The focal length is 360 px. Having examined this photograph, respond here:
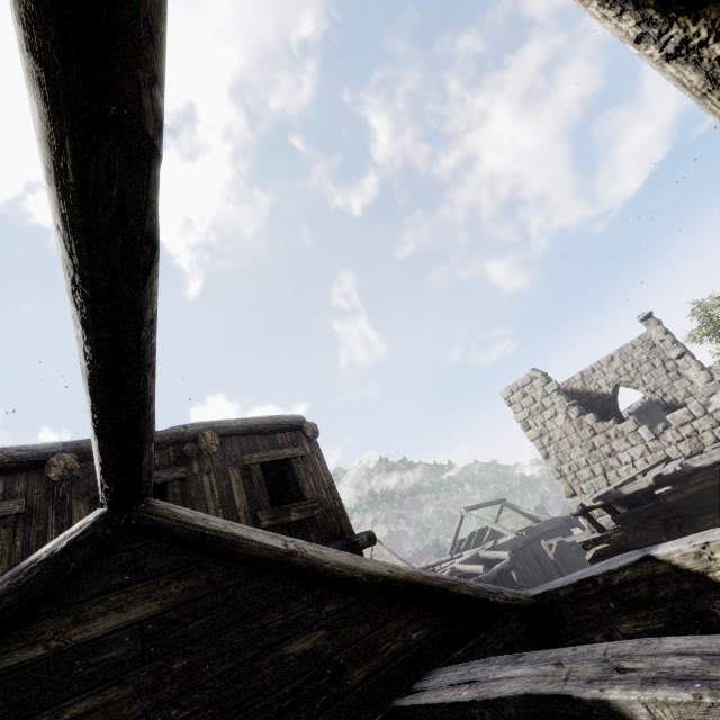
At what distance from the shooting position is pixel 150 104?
1.44 m

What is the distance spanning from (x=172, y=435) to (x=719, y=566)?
750cm

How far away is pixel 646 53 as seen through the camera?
1.06 meters

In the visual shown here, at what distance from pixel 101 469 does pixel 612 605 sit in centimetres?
531

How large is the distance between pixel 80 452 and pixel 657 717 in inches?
280

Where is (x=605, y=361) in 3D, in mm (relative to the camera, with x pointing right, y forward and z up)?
(12312, 18031, -85)

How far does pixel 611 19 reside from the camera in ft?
3.36

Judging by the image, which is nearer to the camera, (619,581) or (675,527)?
(619,581)

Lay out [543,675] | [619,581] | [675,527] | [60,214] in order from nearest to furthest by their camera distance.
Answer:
[60,214]
[543,675]
[619,581]
[675,527]

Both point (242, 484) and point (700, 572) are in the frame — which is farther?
point (242, 484)

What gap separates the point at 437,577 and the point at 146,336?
4.08 meters

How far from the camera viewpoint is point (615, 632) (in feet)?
12.7

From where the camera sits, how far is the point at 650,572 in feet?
12.0

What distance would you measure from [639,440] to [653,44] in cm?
1489

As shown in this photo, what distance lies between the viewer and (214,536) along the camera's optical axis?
3559mm

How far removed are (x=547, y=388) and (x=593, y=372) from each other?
18.7 ft

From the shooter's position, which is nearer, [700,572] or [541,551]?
[700,572]

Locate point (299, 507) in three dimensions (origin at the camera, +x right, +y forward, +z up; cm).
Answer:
(-117, 698, -287)

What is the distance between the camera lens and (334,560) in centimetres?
388

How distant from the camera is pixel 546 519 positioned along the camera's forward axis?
96.5 ft

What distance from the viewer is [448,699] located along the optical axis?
2656mm

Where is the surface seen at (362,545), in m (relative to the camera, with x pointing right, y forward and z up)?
(0.05, 6.81, -3.50)

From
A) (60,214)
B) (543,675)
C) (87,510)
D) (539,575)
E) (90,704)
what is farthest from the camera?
(539,575)
